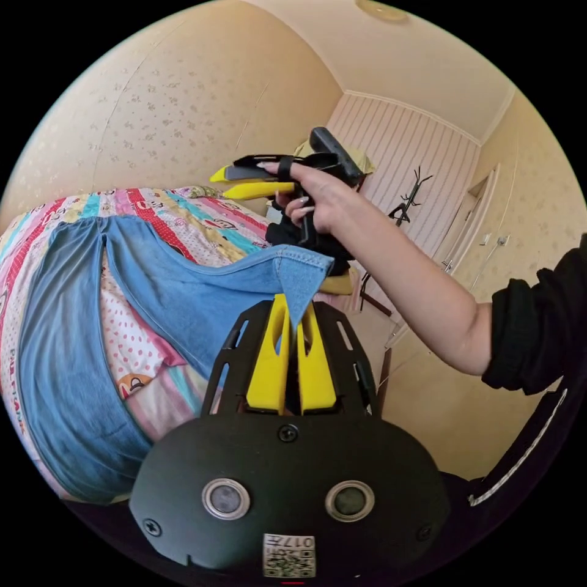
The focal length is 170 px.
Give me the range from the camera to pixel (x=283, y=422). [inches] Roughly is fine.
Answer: 2 in
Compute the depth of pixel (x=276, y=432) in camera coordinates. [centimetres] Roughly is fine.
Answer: 5 cm
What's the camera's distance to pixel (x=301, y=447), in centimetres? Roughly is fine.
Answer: 4 cm
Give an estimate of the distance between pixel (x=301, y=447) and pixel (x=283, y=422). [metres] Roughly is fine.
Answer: 0.01 m
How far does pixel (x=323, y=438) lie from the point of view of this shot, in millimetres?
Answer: 45 mm
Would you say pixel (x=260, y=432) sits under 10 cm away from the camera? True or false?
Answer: true
